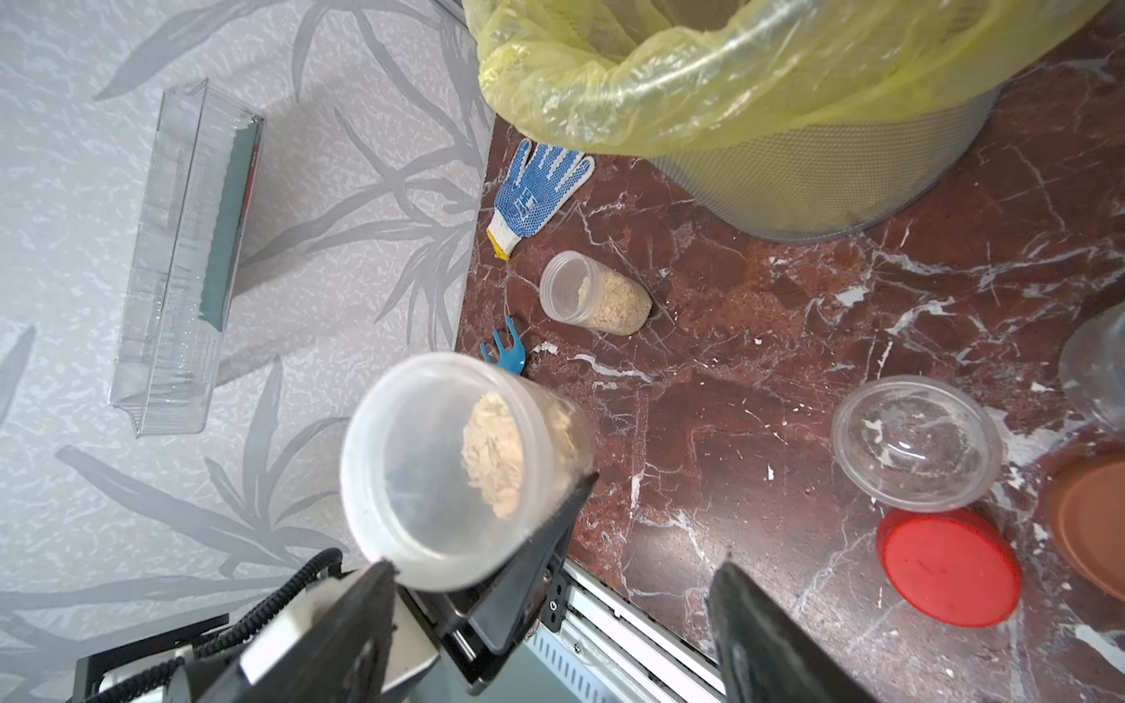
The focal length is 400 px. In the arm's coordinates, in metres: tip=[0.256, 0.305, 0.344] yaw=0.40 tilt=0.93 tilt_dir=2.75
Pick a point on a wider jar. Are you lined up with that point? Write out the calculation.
Wider jar: pixel (587, 296)
Spot straight below the gripper: (819, 465)
Offset right in the picture ≈ -0.148 m
Offset up in the picture ≈ 0.138 m
Picture right, in the arm's axes = (cos(yaw), sin(yaw)) = (cos(0.40), sin(0.40)) = (0.921, 0.389)
Picture up, in the arm's axes = (-sin(yaw), cos(yaw)) = (-0.389, 0.921)
Move = offset right · picture right + offset up · picture up = -0.148 · (0.921, 0.389) + 0.138 · (-0.389, 0.921) = (-0.190, 0.070) m
New position = tip + move = (0.256, 0.305) + (-0.190, 0.070) = (0.066, 0.375) m
Length of the move = √((-0.190)² + 0.070²) = 0.202 m
Lined up (within 0.02 m)? 0.202 ≥ 0.02, so no
